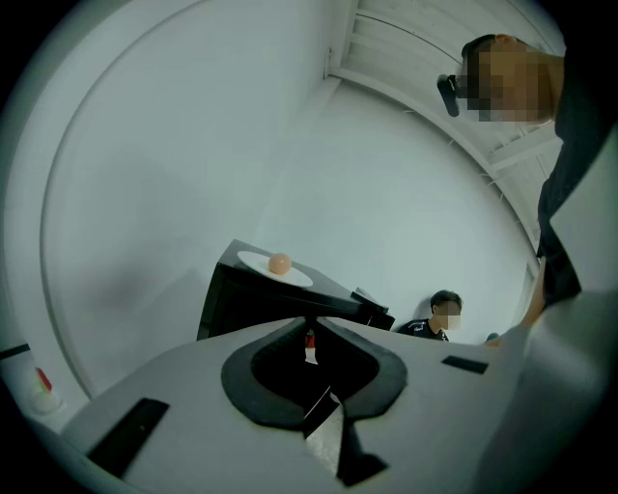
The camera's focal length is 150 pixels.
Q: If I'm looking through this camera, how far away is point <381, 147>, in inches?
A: Point <381, 147> sits about 38.4 inches away.
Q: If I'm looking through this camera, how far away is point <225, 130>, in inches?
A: Point <225, 130> sits about 17.5 inches away.
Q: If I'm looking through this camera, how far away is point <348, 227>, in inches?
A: Point <348, 227> sits about 38.2 inches away.
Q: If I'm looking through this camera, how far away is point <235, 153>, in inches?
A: Point <235, 153> sits about 22.4 inches away.
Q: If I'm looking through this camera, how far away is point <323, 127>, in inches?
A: Point <323, 127> sits about 37.6 inches away.
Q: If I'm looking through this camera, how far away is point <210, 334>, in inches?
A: Point <210, 334> sits about 7.4 inches away.
